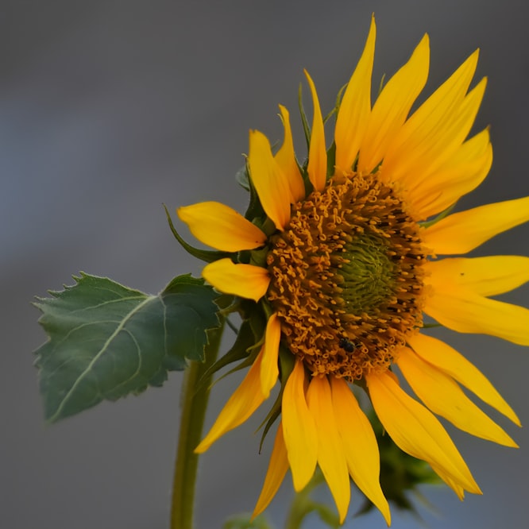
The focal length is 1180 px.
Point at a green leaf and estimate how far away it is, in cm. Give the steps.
Location: (117, 340)
Edge pixels: (40, 370), (216, 295)
Size in pixels = √((216 - 40)² + (370 - 295)²) = 191 px
True size ≈ 5.5 cm
Depth = focal length · true size / size in pixels = 1180 · 5.5 / 191 = 34.0 cm
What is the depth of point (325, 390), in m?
0.39
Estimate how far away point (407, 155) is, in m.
0.41
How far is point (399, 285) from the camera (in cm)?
40.6
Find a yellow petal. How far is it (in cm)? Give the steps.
Location: (356, 107)
Edge pixels: (341, 169), (373, 15)
Size in pixels = √((373 - 341)² + (169 - 15)²) = 157 px
True size ≈ 5.0 cm
Depth = focal length · true size / size in pixels = 1180 · 5.0 / 157 = 37.6 cm
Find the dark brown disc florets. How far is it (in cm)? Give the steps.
Location: (347, 276)
Edge pixels: (339, 375), (357, 173)
Size in pixels = √((357 - 339)² + (375 - 173)²) = 203 px
True size ≈ 6.8 cm
Depth = focal length · true size / size in pixels = 1180 · 6.8 / 203 = 39.5 cm
